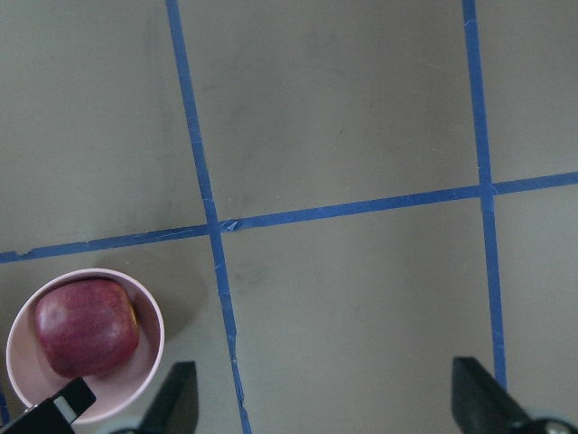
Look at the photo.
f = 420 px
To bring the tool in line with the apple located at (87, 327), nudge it left.
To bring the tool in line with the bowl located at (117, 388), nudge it left.
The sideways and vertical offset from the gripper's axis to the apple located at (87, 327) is 18 centimeters to the left and 5 centimeters down.
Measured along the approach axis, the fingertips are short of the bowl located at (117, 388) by 19 centimeters.
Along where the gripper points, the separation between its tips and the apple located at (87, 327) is 18 centimeters.
